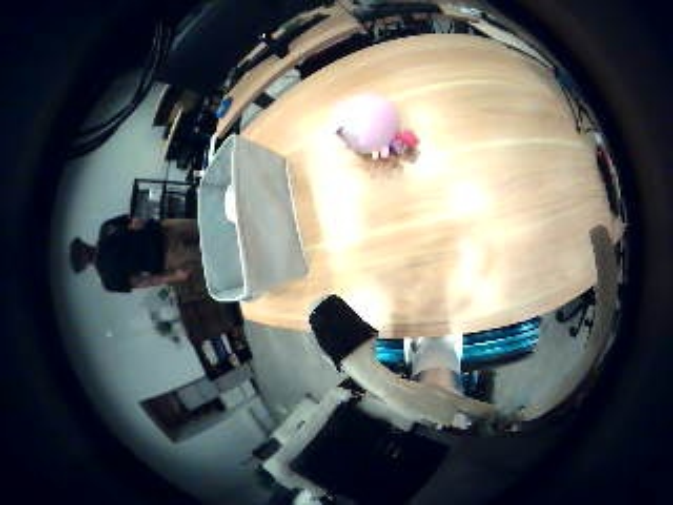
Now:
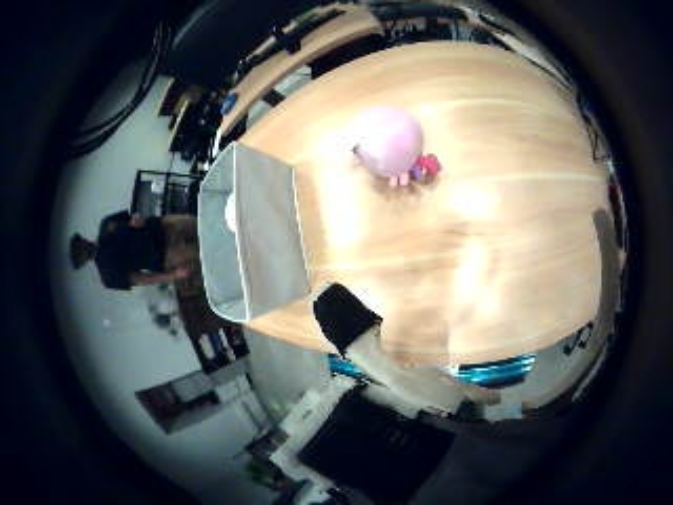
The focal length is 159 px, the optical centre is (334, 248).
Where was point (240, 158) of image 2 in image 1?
[238, 148]
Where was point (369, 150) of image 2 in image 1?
[350, 130]
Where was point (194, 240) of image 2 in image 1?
[193, 241]
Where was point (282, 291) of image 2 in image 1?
[280, 272]
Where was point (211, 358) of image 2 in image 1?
[214, 364]
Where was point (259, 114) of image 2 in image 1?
[252, 116]
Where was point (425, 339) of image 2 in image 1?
[422, 310]
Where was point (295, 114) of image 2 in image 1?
[286, 110]
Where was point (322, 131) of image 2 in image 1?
[312, 123]
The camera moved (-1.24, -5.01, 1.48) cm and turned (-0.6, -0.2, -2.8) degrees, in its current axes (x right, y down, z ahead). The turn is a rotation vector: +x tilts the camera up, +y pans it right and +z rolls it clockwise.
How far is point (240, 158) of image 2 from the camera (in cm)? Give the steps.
Match in image 1: (238, 148)
Lens distortion: too large to triangulate
Depth by eye ≈ 24.4 cm
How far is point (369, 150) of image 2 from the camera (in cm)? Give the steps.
Match in image 1: (350, 130)
Lens distortion: too large to triangulate
Depth by eye ≈ 19.2 cm
